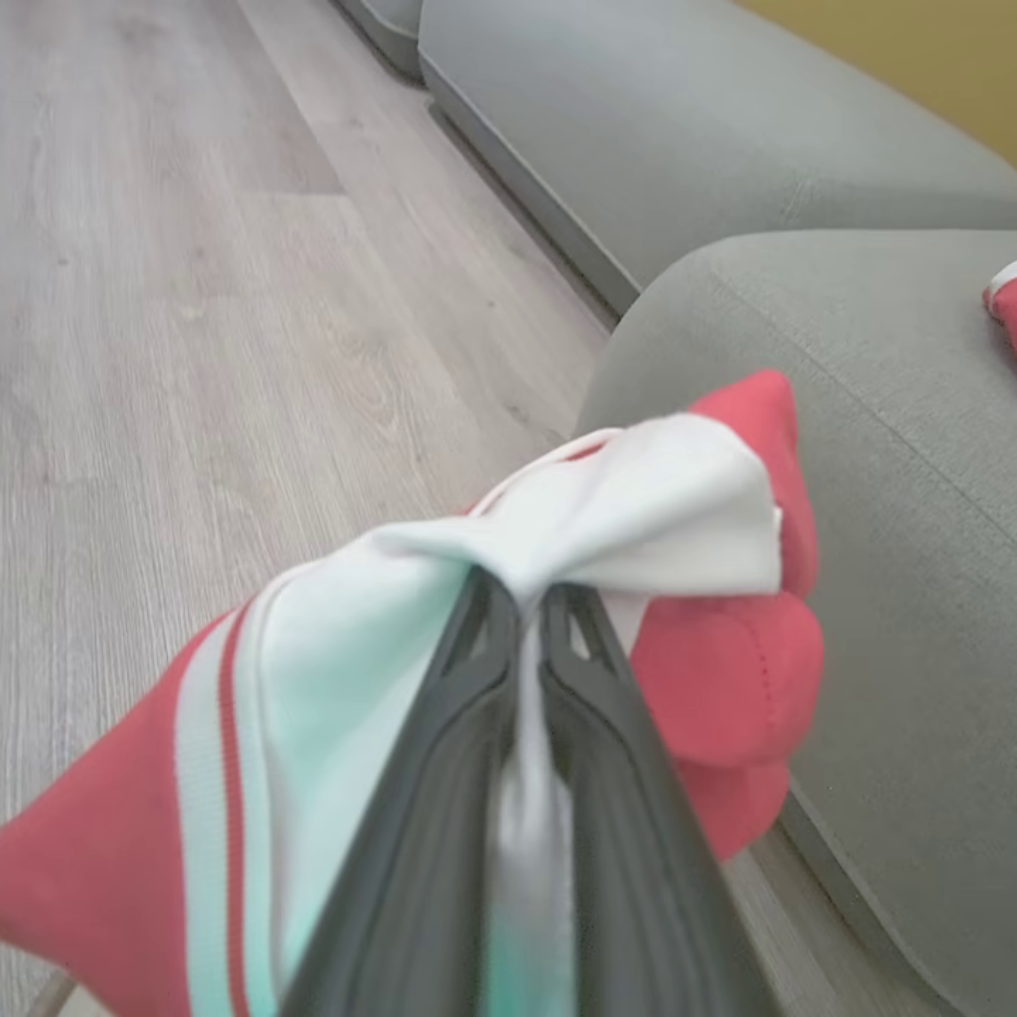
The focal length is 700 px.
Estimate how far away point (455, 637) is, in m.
0.09
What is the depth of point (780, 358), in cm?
46.2
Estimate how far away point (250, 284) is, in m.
0.94
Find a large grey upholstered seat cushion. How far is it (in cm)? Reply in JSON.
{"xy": [694, 129], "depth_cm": 85.7}
